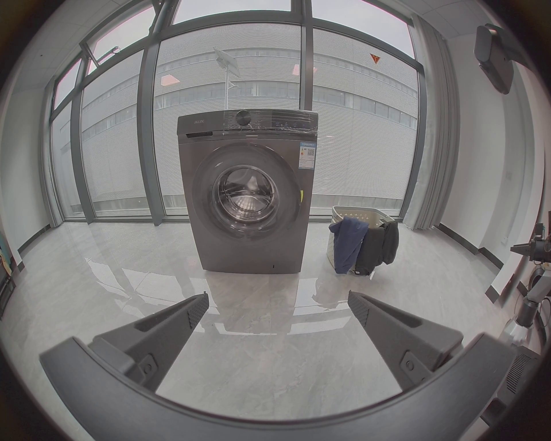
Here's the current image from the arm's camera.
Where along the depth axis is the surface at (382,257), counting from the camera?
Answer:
771mm
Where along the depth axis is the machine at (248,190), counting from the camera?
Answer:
640mm
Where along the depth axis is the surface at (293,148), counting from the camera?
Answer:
560mm
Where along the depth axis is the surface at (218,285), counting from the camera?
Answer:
758mm
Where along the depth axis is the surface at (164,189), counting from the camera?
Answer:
1342mm
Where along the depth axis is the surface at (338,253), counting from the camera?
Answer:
770mm
